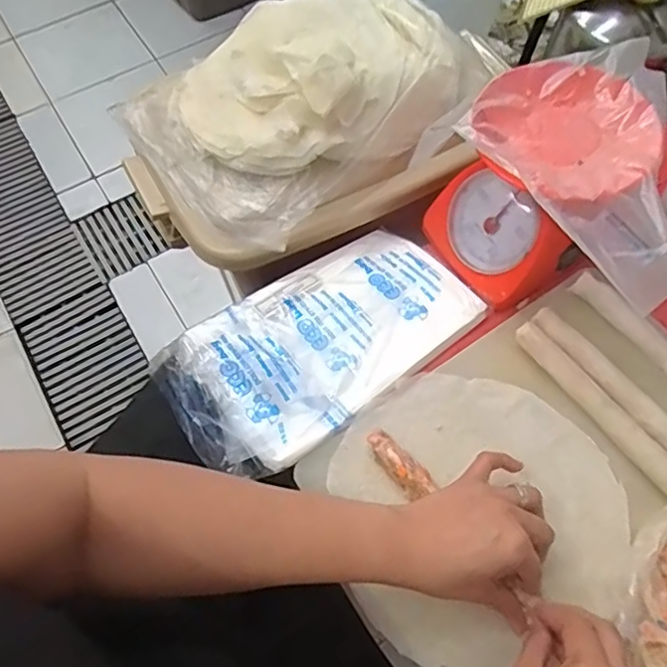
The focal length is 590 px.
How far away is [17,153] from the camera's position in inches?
62.80

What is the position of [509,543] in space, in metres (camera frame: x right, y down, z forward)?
(0.127, 0.151, 0.426)

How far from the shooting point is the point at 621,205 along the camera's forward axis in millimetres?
499

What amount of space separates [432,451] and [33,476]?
342 mm

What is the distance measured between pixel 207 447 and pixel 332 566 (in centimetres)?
17.4

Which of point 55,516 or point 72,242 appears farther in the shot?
point 72,242

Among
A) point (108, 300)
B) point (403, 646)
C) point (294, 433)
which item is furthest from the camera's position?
point (108, 300)

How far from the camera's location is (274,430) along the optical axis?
55.9cm

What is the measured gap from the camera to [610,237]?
0.492 m

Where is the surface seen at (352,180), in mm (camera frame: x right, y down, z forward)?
(22, -175, 674)

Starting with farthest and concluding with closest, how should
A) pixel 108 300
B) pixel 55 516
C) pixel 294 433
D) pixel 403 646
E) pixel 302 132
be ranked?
pixel 108 300
pixel 302 132
pixel 294 433
pixel 403 646
pixel 55 516

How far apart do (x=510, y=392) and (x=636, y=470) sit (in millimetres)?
129

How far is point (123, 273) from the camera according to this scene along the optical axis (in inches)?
54.11

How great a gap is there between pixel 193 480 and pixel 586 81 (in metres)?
0.513

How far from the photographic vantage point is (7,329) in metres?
1.282

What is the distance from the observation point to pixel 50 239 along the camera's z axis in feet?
4.653

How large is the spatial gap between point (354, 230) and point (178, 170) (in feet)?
0.693

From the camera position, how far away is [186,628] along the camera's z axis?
419 millimetres

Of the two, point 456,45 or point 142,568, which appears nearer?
point 142,568

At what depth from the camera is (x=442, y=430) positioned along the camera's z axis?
560mm

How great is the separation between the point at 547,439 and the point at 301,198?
0.356m

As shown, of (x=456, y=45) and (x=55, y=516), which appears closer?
(x=55, y=516)

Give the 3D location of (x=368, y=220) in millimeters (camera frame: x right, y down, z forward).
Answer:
(42, -137, 712)
